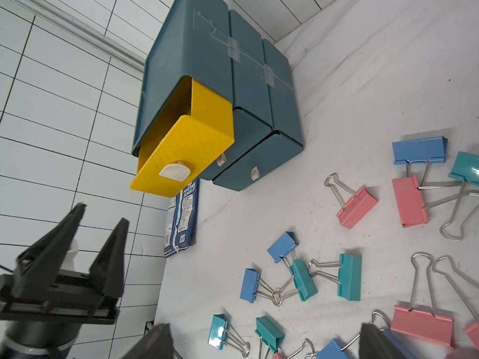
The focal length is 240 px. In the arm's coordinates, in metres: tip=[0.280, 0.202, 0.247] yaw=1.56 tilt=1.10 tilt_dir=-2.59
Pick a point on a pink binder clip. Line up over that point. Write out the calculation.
Pink binder clip: at (428, 327)
Going straight down, the gripper lands at: (430, 320)
Offset right in the picture ≈ -0.003 m
Offset up in the picture ≈ -0.006 m
Picture right, in the arm's axes = (cos(yaw), sin(yaw)) = (cos(1.56), sin(1.56)) = (0.011, 1.000)
Picture up, in the arm's axes = (-sin(yaw), cos(yaw)) = (-1.000, 0.011)
Move = offset right × picture right + offset up × picture up = -0.003 × (0.011, 1.000) + (-0.006) × (-1.000, 0.011) = (0.006, -0.003) m
Target = tip + move = (0.280, 0.202) + (0.006, -0.003) = (0.286, 0.199) m
Distance to move = √(0.006² + (-0.003)²) = 0.007 m
Lined up already (within 0.02 m)? 0.007 < 0.02, so yes
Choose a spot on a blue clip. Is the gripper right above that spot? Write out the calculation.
Blue clip: at (284, 246)
Going straight down, the gripper lands at: (430, 320)
Offset right in the picture ≈ -0.182 m
Offset up in the picture ≈ 0.094 m
Picture right, in the arm's axes = (cos(yaw), sin(yaw)) = (cos(1.56), sin(1.56)) = (0.011, 1.000)
Picture up, in the arm's axes = (-sin(yaw), cos(yaw)) = (-1.000, 0.011)
Move = offset right × picture right + offset up × picture up = -0.182 × (0.011, 1.000) + 0.094 × (-1.000, 0.011) = (-0.096, -0.181) m
Target = tip + move = (0.280, 0.202) + (-0.096, -0.181) = (0.184, 0.021) m
Distance to move = √((-0.096)² + (-0.181)²) = 0.205 m
Lined up (within 0.02 m)? 0.205 ≥ 0.02, so no
